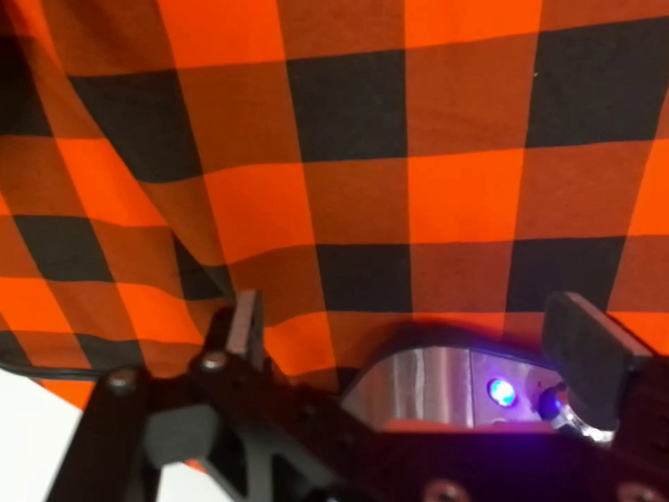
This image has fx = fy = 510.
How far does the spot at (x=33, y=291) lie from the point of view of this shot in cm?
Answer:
26.9 cm
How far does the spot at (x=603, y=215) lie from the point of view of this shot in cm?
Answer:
19.7 cm
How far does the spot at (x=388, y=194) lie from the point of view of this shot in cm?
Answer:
20.3 cm
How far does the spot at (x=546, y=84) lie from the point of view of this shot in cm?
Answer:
17.3 cm
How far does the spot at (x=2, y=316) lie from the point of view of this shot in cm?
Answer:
28.7 cm
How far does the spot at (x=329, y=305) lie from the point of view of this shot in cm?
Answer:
23.9 cm
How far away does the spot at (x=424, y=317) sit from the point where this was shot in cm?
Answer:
23.8 cm
